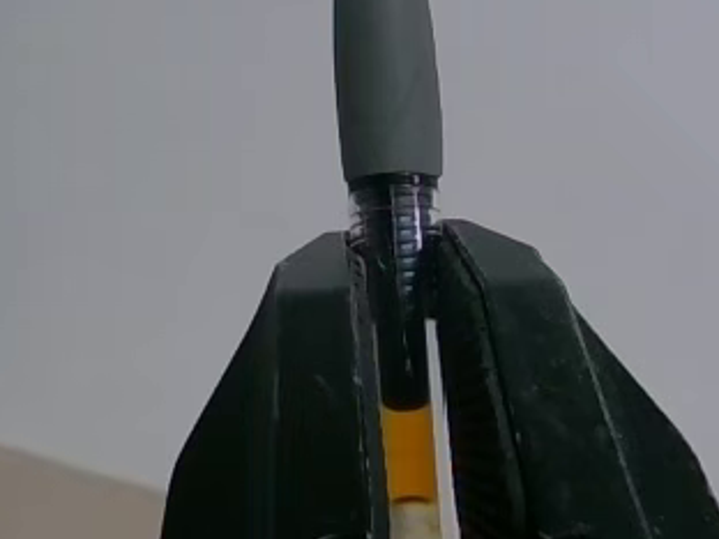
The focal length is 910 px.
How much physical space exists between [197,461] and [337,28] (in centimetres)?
6.4

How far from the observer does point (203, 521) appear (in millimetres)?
63

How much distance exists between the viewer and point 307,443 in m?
0.07

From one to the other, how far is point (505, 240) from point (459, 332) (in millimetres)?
15

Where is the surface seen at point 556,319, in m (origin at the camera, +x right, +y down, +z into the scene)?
(0.016, 0.004, 0.077)

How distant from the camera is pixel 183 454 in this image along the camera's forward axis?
0.07 meters

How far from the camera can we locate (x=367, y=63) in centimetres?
10.8

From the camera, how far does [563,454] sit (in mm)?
65

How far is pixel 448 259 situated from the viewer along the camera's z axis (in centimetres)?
9.3

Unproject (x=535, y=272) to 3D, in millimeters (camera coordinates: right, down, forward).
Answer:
(16, 0, 84)

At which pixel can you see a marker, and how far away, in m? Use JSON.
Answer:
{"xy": [381, 17], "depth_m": 0.109}

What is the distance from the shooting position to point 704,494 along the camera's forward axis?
6.5cm

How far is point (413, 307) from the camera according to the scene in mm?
100
